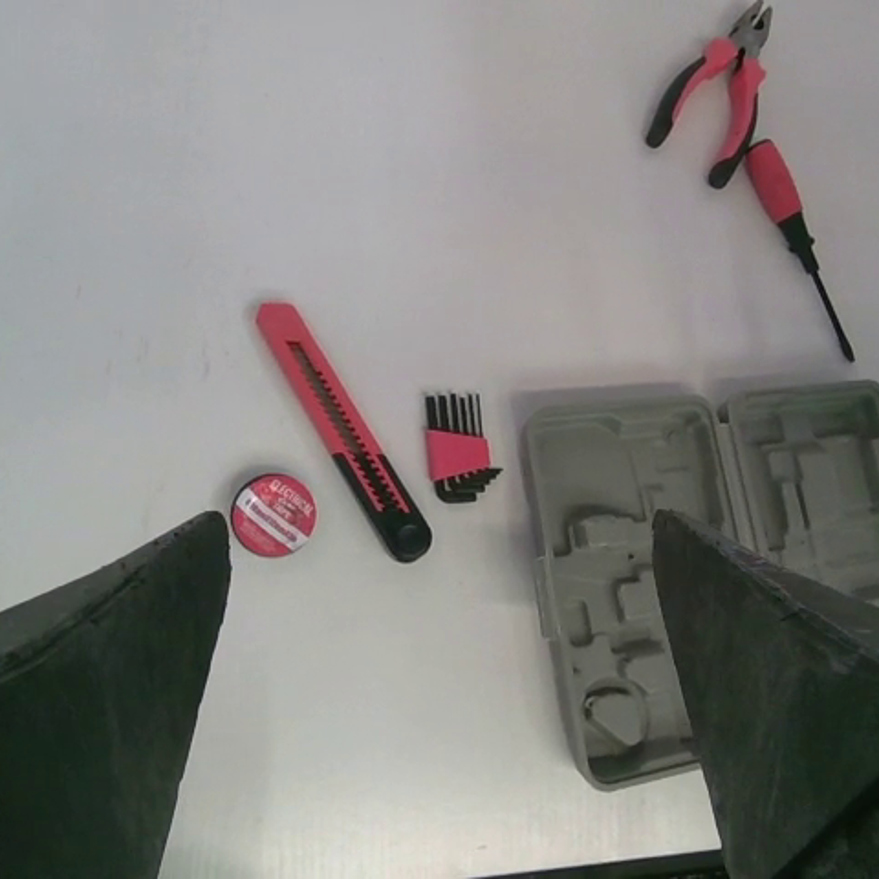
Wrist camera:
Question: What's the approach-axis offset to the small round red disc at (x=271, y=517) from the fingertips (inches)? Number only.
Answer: 4.8

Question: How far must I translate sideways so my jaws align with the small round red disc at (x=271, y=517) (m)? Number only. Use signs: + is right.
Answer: -0.088

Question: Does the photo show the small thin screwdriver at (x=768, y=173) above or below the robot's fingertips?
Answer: above

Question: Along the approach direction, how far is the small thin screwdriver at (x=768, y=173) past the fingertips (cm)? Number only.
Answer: 36.7

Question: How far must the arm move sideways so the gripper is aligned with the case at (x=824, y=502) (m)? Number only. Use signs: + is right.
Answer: 0.233

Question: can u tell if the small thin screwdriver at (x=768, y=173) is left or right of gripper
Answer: right

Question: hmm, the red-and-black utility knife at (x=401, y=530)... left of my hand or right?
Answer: left

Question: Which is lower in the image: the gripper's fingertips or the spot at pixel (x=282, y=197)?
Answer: the gripper's fingertips

